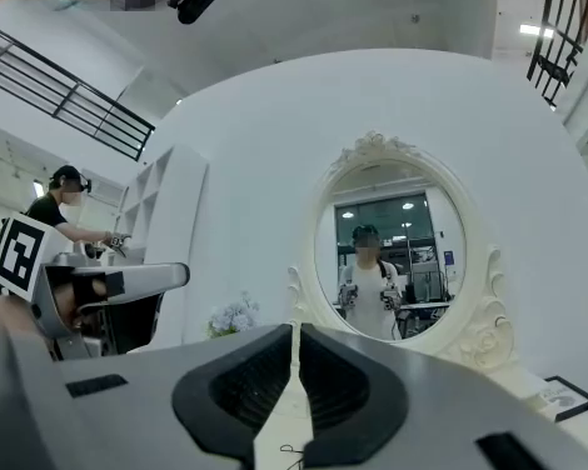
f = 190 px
(1) how much further back is the point at (354, 78) compared to the point at (472, 263)
(in centimeters)
Solution: 38.4
(2) Looking at this photo, what's the depth of the point at (298, 143)? (in centimeters)
Solution: 79.8
(3) Where along the depth axis is the point at (192, 104), counting from the camera? (in centimeters)
Solution: 194.4
(4) Depth order question: does the point at (446, 194) come after the point at (183, 240) going away from the camera?
Solution: no
(5) What's the depth of the point at (438, 230) in this frame? (in centimeters)
Solution: 46.5
(6) Could you work out the distance between the point at (298, 143) and the point at (446, 194)? (in centimeters)
Solution: 62.3
(7) need distance the point at (472, 263) to the point at (438, 230)
(in centimeters)
Solution: 13.3
